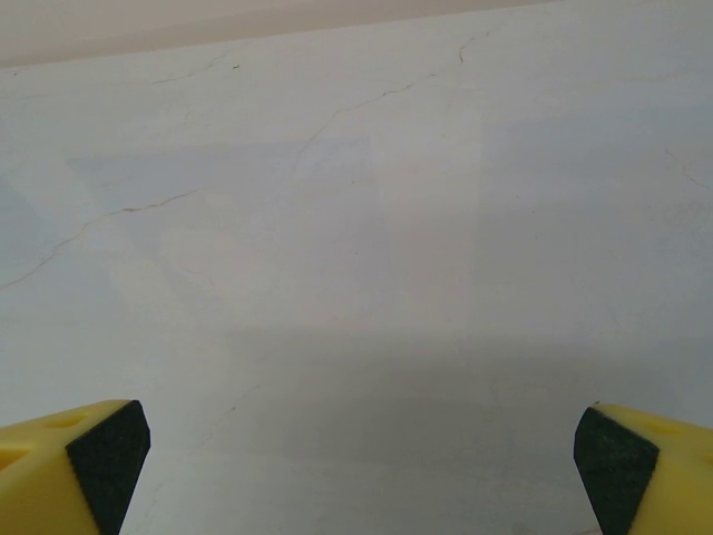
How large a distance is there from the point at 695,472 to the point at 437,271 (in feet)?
0.470

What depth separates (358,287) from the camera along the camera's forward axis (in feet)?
0.677

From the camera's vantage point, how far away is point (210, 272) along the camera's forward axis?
229mm

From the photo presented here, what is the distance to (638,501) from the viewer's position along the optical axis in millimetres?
75

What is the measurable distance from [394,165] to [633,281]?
13.6cm

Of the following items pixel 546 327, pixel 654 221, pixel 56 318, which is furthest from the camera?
pixel 56 318

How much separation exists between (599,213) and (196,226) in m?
0.214

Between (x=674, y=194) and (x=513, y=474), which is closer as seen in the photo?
(x=513, y=474)

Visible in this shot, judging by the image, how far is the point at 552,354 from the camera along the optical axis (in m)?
0.169

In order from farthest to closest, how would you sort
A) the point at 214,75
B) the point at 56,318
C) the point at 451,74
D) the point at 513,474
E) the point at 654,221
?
the point at 214,75 → the point at 451,74 → the point at 56,318 → the point at 654,221 → the point at 513,474

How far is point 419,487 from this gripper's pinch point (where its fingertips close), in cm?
7.1

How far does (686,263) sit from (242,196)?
8.93 inches

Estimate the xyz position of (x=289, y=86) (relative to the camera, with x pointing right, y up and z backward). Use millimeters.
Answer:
(-51, 140, -338)

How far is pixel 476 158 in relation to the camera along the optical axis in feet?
0.815

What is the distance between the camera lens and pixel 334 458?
0.522 ft

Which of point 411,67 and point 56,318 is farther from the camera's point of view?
point 411,67

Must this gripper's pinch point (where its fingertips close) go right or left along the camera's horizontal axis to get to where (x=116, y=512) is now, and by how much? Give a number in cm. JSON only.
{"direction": "left", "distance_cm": 4.8}

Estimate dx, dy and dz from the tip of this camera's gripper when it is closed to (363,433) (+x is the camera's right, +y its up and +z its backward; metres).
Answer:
(0.002, -0.028, -0.069)

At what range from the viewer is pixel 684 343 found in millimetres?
163

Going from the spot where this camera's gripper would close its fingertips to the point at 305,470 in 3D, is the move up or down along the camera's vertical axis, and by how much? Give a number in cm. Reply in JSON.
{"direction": "down", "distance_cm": 4.0}

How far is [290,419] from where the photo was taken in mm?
172

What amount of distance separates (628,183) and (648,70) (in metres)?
0.108

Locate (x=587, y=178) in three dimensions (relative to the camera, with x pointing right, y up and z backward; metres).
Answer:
(0.120, 0.046, -0.224)

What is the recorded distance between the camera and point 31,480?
0.064 m

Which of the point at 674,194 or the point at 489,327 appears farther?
the point at 674,194

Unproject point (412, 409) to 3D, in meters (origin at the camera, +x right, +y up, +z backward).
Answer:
(0.022, -0.054, -0.165)

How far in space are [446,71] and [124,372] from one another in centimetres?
27.9
